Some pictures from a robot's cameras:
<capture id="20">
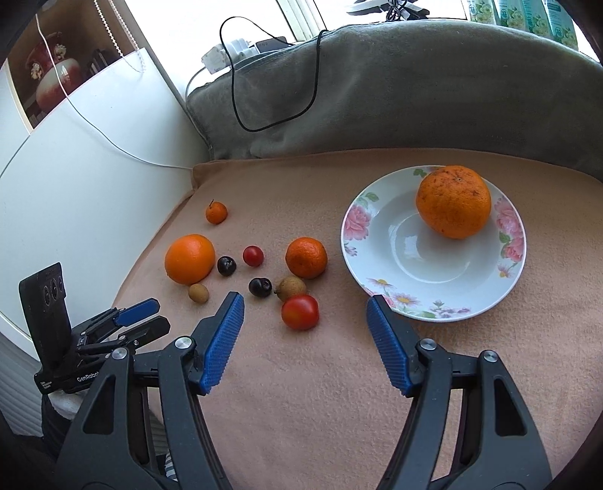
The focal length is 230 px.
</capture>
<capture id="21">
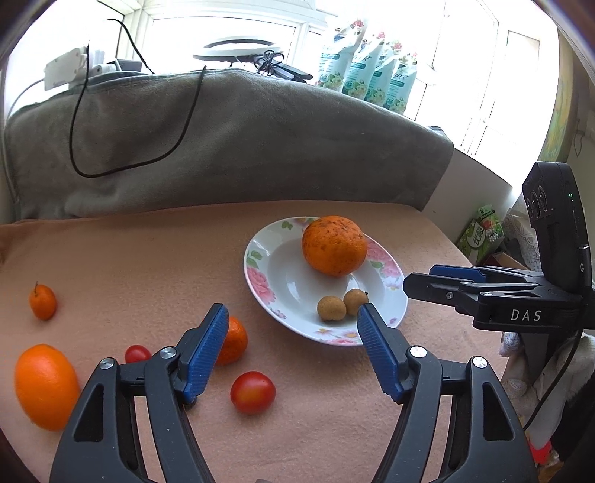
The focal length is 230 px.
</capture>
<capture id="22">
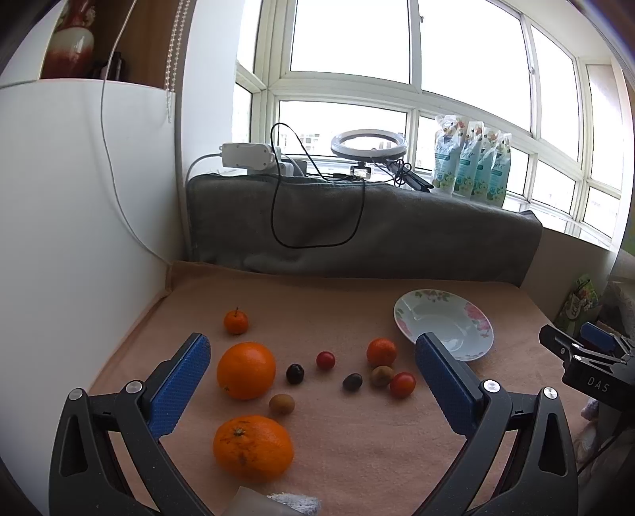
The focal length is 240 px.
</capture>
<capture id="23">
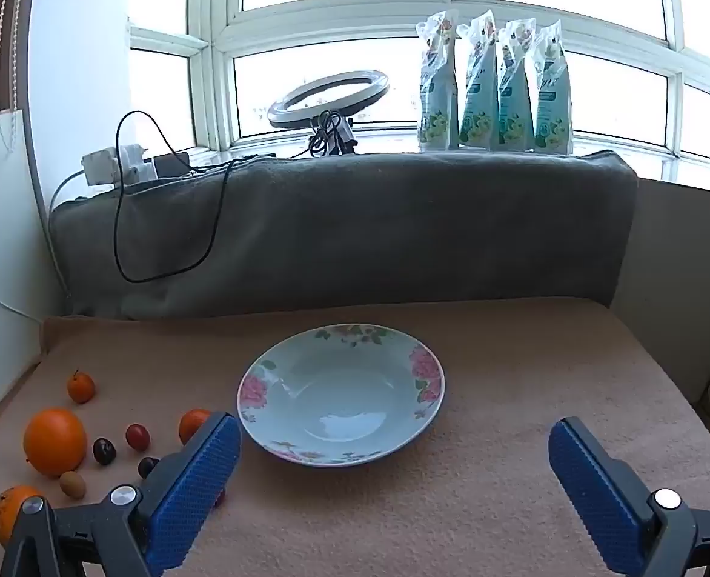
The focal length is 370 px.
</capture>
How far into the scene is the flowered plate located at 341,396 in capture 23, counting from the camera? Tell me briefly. Its depth is about 33.1 cm.
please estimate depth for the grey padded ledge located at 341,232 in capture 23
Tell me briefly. 40.2 cm, roughly.
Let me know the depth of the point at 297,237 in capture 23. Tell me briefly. 40.2 cm.
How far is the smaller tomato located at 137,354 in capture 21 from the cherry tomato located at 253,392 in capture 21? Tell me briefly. I'd say 9.4 cm.
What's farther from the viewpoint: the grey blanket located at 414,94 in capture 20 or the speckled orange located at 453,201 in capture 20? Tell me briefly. The grey blanket is further.
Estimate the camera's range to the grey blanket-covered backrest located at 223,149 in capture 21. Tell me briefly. It's 24.0 cm away.
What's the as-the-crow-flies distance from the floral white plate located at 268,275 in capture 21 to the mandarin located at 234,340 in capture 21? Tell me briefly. ~8.4 cm
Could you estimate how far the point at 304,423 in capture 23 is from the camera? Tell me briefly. It's 30.5 cm away.
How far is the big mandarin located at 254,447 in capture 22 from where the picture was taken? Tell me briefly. Its depth is about 15.3 cm.
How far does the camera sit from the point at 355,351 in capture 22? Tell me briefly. 32.9 cm.
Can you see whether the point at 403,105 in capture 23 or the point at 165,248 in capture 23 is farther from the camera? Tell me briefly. The point at 403,105 in capture 23, I'd say.
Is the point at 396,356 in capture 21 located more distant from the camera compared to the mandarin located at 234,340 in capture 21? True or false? False
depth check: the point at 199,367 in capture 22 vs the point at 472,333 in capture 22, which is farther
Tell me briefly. The point at 472,333 in capture 22 is deeper.
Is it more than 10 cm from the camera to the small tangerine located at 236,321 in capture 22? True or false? True
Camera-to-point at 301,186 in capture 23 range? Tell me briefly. Maybe 38.6 cm.
